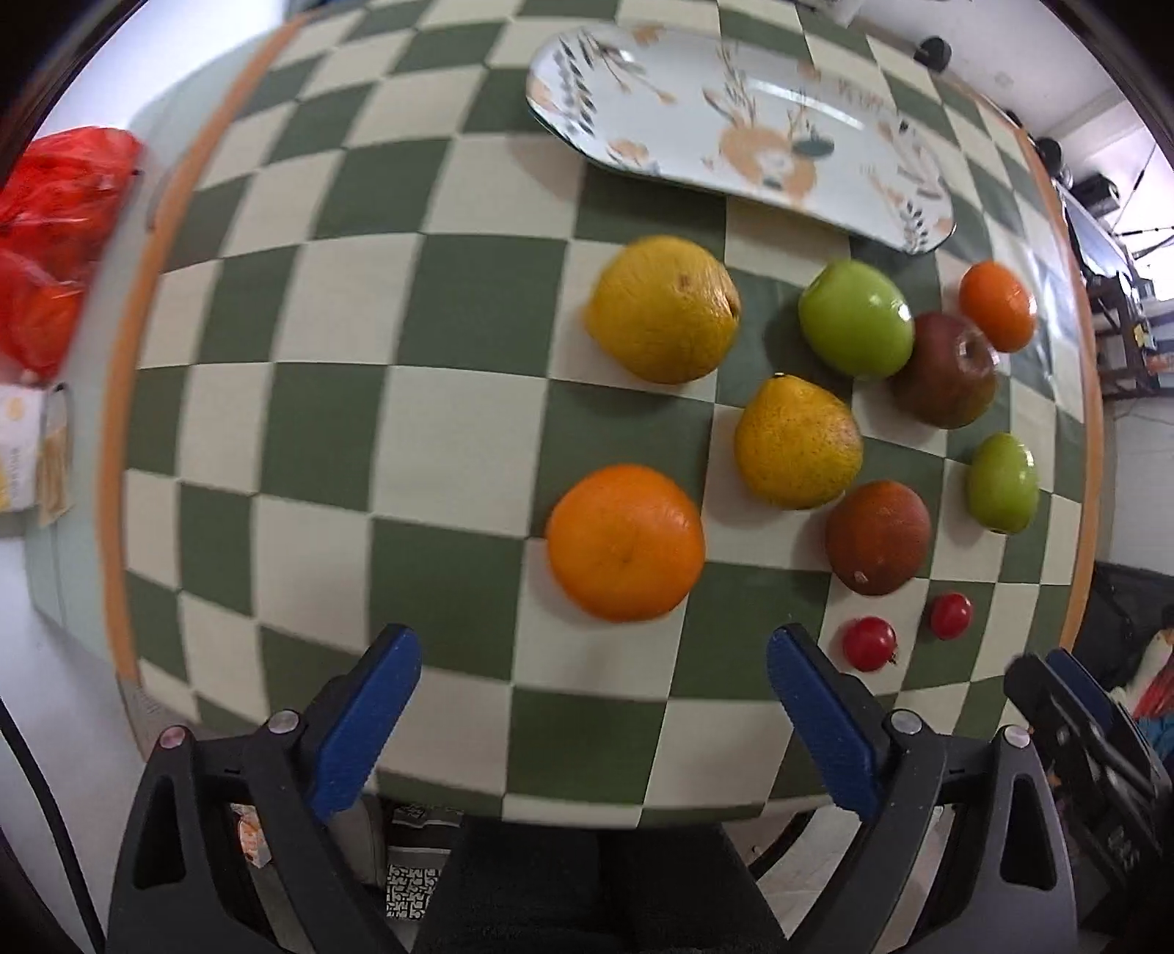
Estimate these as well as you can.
Input: A person stands across from the camera looking straight at it. To that person, is the dark red apple at pixel (946, 370) on the left or right side of the orange at pixel (624, 541)?
Output: left
Input: If the dark red apple at pixel (946, 370) and the orange at pixel (624, 541) were accidentally swapped, on which side of the orange at pixel (624, 541) would the dark red apple at pixel (946, 370) then be, left or right?
Output: left
Input: Would taping a card over the left half of the image leave the green apple at pixel (855, 318) mostly uncovered?
Output: yes
Input: In a Cartesian frame with y pointing up over the image, would subtracting the y of the orange at pixel (624, 541) from the y of the green apple at pixel (855, 318) give a positive or negative number?
Output: positive
